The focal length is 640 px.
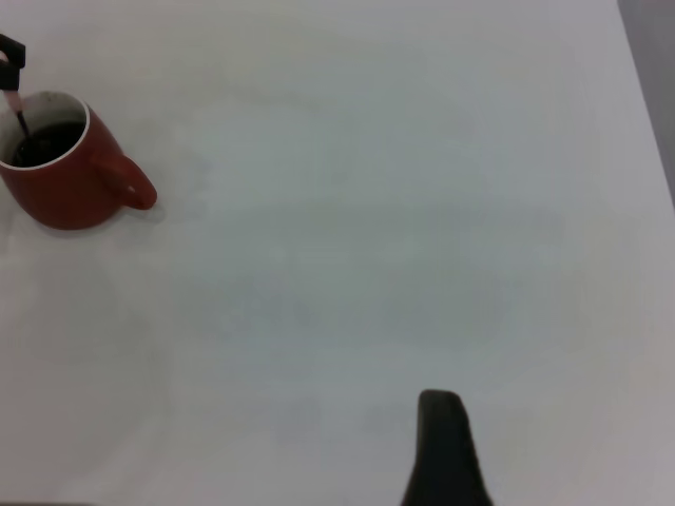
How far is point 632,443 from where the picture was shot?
46.8 centimetres

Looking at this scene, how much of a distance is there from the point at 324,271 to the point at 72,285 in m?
0.211

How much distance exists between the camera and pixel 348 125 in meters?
0.619

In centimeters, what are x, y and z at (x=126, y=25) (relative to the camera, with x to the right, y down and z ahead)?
(-22.0, -24.9, 69.2)

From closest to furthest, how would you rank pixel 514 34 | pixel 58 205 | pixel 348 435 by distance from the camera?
pixel 348 435
pixel 58 205
pixel 514 34

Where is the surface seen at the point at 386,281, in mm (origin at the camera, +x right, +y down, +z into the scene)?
(46, 20, 536)

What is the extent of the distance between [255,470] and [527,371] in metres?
0.218

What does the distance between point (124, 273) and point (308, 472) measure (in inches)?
8.97

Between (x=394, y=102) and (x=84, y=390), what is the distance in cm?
38.3

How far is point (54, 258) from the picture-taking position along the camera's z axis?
0.554 meters

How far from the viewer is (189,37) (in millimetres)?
682

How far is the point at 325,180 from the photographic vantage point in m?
0.588

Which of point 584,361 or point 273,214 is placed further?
point 273,214

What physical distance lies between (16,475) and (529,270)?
0.426 m

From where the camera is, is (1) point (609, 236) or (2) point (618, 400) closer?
(2) point (618, 400)

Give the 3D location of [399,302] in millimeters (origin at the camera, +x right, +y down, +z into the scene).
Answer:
(55, 36, 527)

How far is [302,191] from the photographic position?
58.3 cm

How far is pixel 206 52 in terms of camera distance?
67.1 centimetres

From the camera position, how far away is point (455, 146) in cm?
60.4

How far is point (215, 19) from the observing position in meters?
0.695

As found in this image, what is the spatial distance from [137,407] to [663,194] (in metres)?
0.480

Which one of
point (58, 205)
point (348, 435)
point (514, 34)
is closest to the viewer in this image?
point (348, 435)

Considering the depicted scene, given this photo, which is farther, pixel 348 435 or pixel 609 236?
pixel 609 236
